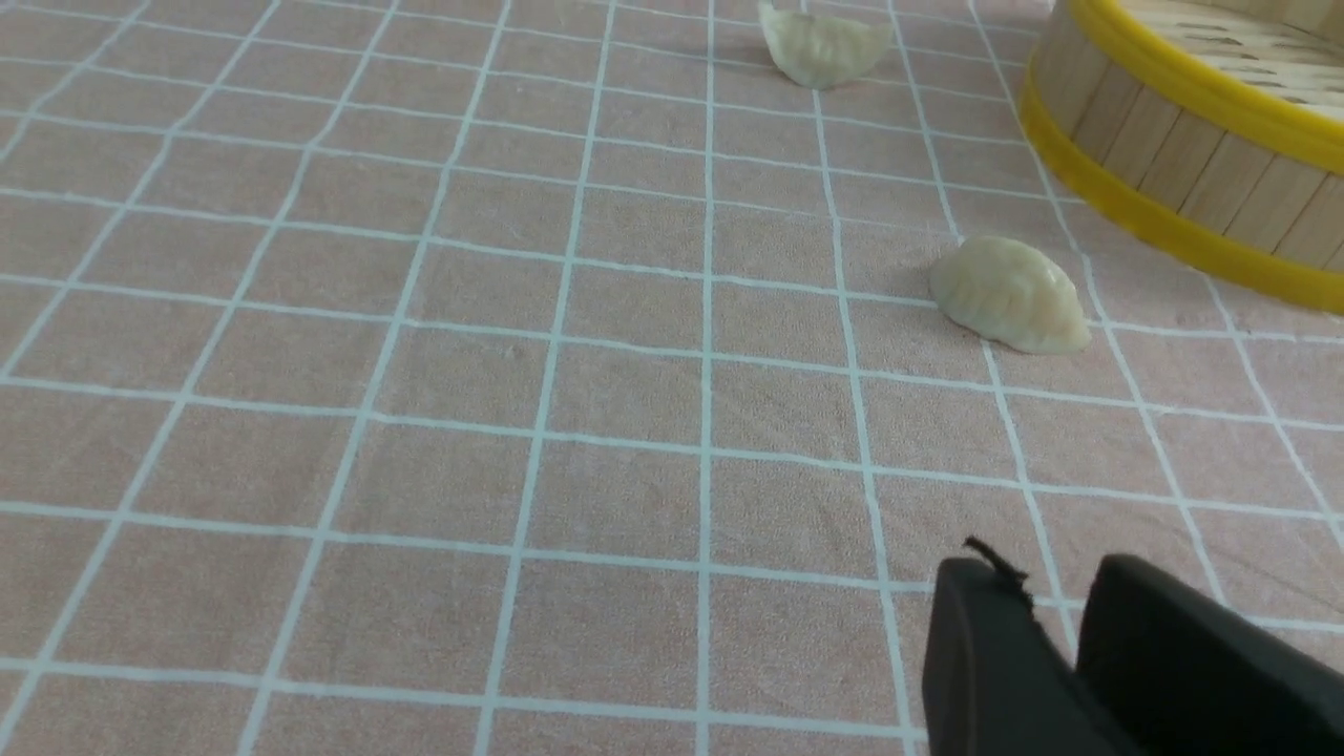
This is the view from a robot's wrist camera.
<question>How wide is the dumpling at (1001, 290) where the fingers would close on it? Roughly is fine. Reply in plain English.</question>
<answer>It measures about 3 centimeters.</answer>
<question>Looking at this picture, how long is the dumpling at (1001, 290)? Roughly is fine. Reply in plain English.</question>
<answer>Looks like 6 centimeters.</answer>
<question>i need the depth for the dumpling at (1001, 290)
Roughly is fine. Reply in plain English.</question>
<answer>It's roughly 32 centimeters from the lens.</answer>
